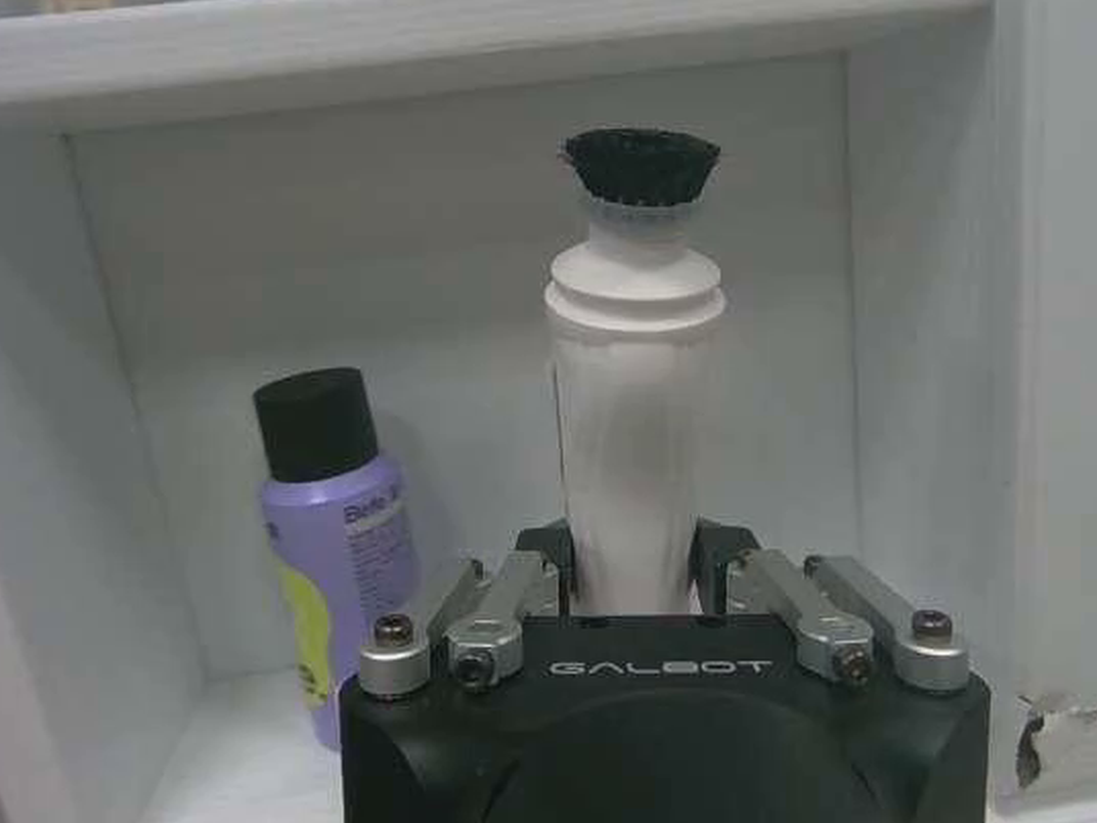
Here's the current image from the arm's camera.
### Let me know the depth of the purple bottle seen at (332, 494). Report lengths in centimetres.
24.5 cm.

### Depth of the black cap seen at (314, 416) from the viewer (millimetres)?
244 mm.

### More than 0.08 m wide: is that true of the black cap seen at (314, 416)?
No.

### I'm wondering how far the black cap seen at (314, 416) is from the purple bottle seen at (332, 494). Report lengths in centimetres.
2.4 cm.

